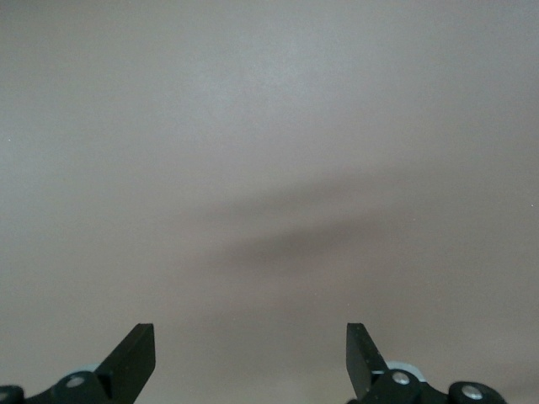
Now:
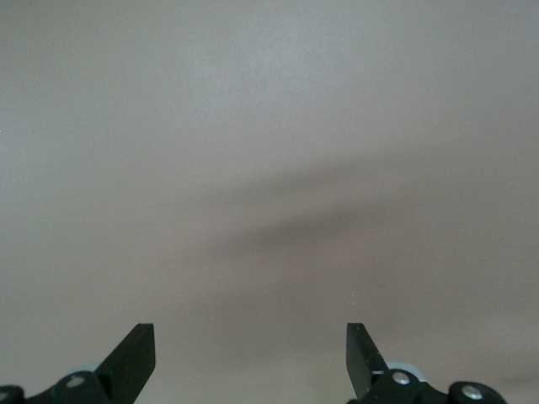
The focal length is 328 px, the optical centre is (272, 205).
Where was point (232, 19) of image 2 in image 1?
[235, 39]
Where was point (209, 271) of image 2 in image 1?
[208, 279]
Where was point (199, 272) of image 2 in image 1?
[198, 280]
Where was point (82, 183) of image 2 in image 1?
[86, 192]
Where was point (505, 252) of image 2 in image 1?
[495, 263]
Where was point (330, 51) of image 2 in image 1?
[327, 70]
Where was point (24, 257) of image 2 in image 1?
[26, 263]
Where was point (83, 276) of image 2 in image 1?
[84, 283]
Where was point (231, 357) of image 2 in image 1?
[228, 365]
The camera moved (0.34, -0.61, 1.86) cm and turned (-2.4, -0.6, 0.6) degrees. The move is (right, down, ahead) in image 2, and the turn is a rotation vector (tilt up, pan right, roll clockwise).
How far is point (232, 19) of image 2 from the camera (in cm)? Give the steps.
In image 1: (235, 39)
Lens distortion: small
Corrected for the turn = (235, 39) rotated by (2.4, 0.6, -0.6) degrees = (236, 22)
Disparity in x = 236 - 232 = 4 px, too small to triangulate
Estimated depth ~ 44.8 cm
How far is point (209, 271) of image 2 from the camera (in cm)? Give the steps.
In image 1: (208, 279)
Lens distortion: small
Corrected for the turn = (208, 279) rotated by (2.4, 0.6, -0.6) degrees = (213, 265)
Disparity in y = 265 - 271 = -6 px, too small to triangulate
Estimated depth ~ 55.1 cm
